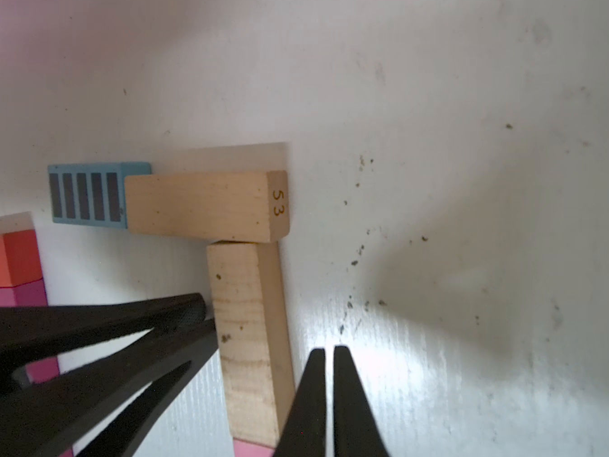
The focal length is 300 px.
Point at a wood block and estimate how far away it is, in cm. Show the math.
Pixel: (211, 206)
Edges: (206, 173), (208, 238)
Apparent size = sqrt((208 - 206)^2 + (238 - 173)^2) = 65 px
Actual size ≈ 2.5 cm
Depth = focal length * actual size / apparent size = 300 * 2.5 / 65 = 11.5 cm
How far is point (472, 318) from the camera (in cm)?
10.6
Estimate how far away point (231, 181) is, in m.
0.12
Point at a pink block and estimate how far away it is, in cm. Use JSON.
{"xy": [250, 451], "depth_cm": 12.6}
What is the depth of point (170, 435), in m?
0.16
